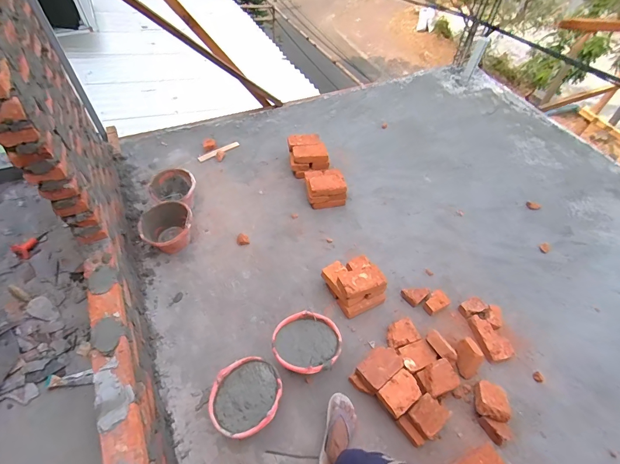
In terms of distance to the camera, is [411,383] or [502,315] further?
[502,315]

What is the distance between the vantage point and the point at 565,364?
55.67 inches

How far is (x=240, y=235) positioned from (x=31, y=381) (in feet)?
3.213

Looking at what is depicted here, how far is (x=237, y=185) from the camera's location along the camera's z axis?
1.930 meters

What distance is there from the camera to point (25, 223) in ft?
5.650

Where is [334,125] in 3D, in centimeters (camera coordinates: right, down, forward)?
(16.8, -72.1, 229.1)

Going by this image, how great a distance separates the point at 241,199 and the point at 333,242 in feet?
1.848

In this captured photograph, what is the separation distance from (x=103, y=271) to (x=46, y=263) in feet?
1.829

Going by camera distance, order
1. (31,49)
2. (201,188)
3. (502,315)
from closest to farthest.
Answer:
1. (31,49)
2. (502,315)
3. (201,188)

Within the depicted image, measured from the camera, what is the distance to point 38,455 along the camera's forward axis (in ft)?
3.784

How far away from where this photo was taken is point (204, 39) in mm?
1971

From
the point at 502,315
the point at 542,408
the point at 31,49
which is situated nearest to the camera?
the point at 31,49

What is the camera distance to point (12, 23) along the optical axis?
1.087 metres

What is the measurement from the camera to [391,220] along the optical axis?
1.842 metres

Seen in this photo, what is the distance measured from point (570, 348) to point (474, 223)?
0.709 m

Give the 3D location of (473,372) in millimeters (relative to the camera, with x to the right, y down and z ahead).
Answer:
(659, 568, 1363)

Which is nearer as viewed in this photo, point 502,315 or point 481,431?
point 481,431

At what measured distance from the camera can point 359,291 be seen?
1.430 m

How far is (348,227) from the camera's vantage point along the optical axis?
1.785 meters

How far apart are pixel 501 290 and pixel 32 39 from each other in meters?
2.209

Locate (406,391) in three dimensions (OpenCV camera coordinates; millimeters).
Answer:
(342, 564, 1197)

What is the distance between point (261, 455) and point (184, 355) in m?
0.478
